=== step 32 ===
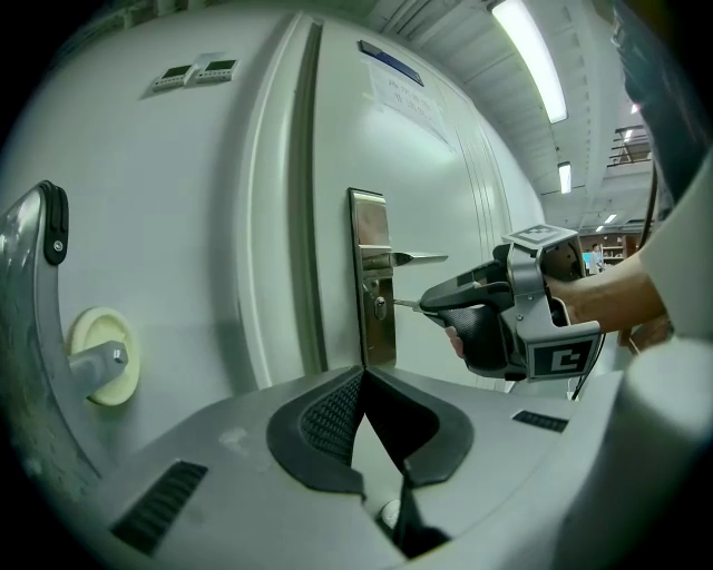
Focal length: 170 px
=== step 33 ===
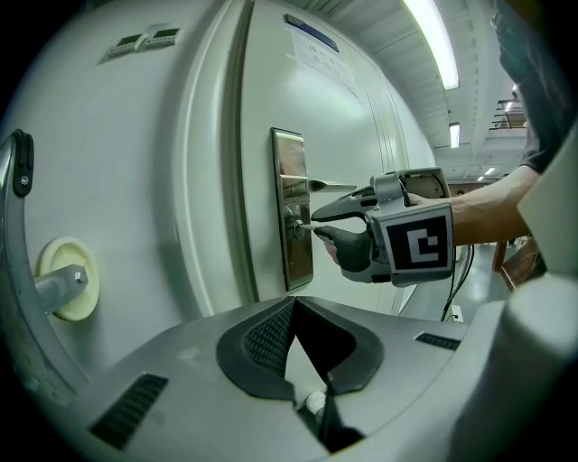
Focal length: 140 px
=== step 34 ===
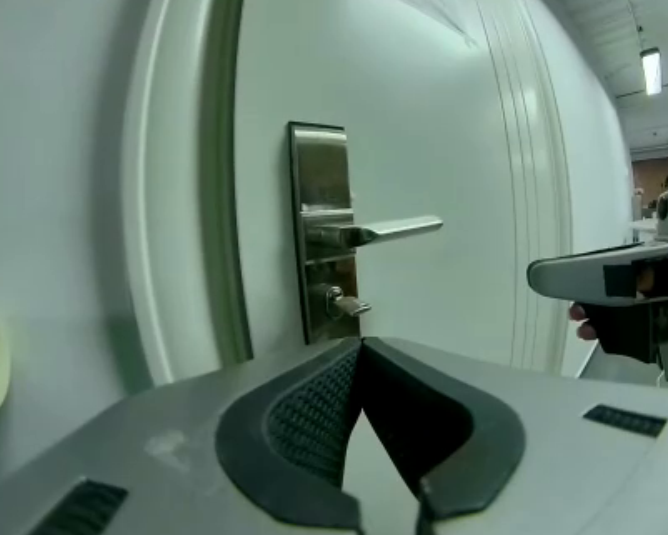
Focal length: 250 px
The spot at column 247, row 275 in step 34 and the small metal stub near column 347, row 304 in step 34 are 11 centimetres apart.
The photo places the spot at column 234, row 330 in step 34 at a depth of 26 centimetres.
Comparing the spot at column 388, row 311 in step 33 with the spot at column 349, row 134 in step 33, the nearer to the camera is the spot at column 349, row 134 in step 33.
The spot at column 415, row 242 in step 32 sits 33 centimetres from the camera.
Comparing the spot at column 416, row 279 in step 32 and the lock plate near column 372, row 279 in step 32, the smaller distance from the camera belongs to the lock plate near column 372, row 279 in step 32.
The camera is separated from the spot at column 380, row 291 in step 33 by 54 centimetres.
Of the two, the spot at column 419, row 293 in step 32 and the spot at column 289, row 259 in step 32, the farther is the spot at column 419, row 293 in step 32.
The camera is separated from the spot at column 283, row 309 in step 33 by 9 centimetres.
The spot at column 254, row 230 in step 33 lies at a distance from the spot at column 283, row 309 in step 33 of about 16 centimetres.
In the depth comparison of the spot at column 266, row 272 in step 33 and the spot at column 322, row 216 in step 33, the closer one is the spot at column 322, row 216 in step 33.
